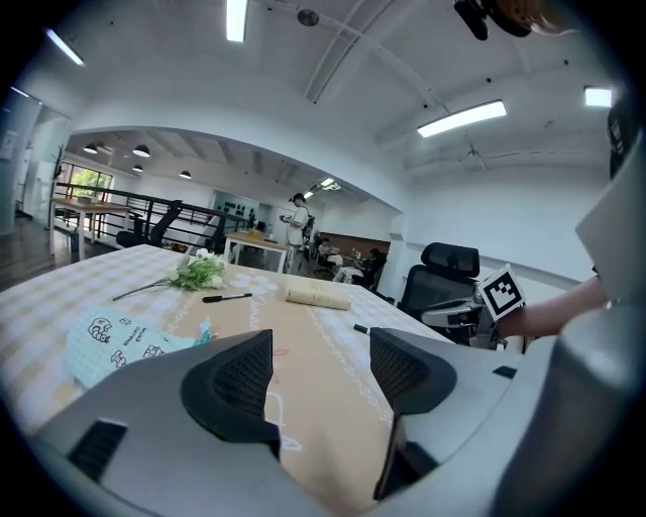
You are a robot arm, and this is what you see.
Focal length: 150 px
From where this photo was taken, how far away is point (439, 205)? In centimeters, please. It's roughly 288.1 cm from the lens.
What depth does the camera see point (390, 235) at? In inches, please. Point (390, 235) sits about 154.5 in away.
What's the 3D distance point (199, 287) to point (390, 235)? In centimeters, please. About 422.6 cm.
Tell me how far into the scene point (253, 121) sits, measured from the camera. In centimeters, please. Approximately 198.8 cm.
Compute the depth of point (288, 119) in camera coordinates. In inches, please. Roughly 86.4 in.
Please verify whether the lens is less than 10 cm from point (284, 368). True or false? False.
